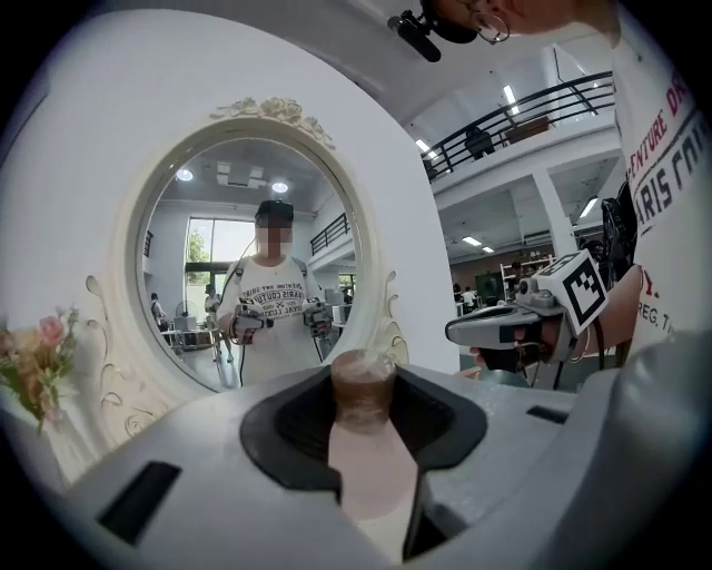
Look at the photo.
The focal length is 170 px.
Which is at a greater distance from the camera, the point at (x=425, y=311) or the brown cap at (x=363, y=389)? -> the point at (x=425, y=311)
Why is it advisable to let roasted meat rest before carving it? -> Resting allows the juices to redistribute, so that less liquid is lost when the meat is carved.
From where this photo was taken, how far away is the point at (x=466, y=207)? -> approx. 2.5m
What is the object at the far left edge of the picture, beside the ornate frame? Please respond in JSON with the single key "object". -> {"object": "flowers"}
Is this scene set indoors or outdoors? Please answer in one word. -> Indoors
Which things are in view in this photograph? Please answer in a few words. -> Mirror, flowers, person, grippers, railing, ceiling lights
